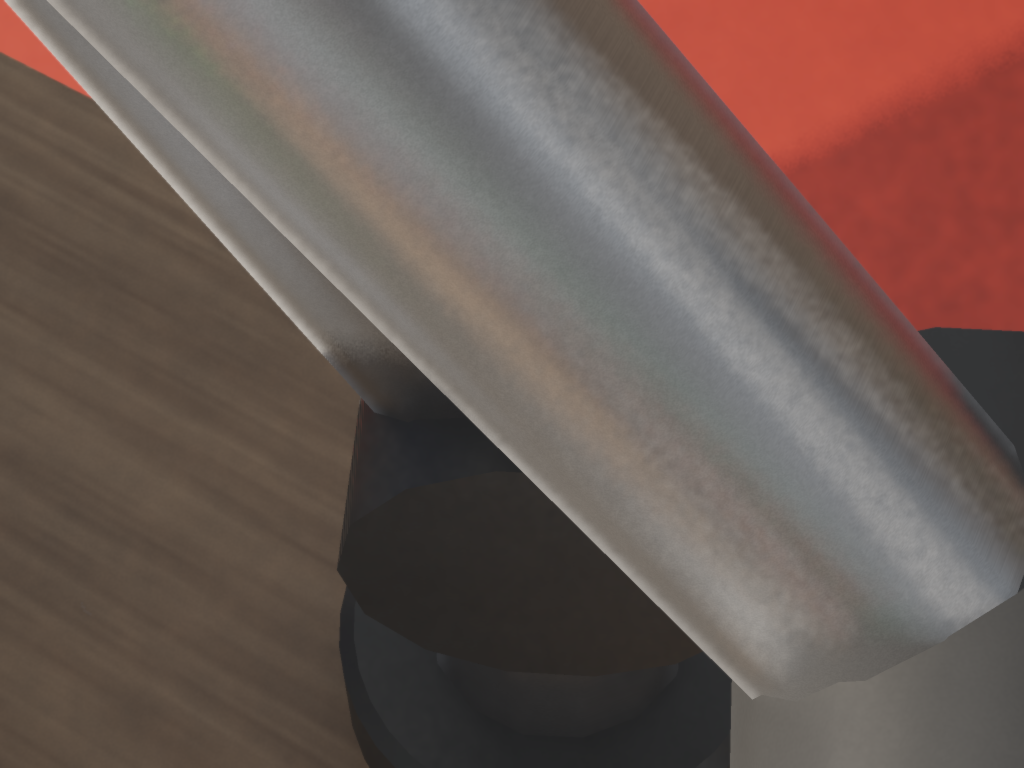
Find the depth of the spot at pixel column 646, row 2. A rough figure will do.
Approximately 1707 millimeters

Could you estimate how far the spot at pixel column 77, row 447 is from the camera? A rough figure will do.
Approximately 618 millimeters

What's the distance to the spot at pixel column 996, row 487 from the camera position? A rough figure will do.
Approximately 364 millimeters

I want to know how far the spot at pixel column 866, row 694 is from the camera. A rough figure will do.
Approximately 361 millimeters

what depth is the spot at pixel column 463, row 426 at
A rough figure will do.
Approximately 409 millimeters

